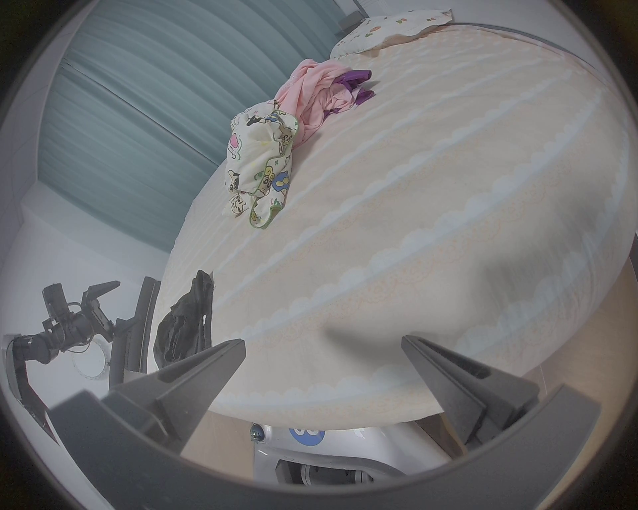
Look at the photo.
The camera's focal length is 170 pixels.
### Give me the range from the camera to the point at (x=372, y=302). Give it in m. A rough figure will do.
0.12

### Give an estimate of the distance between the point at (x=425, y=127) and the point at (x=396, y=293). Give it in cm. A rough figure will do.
19

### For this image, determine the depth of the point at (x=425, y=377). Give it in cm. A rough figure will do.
6

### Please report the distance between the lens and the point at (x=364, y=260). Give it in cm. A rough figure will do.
14

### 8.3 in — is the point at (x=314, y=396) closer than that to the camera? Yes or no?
yes

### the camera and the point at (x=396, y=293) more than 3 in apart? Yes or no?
yes

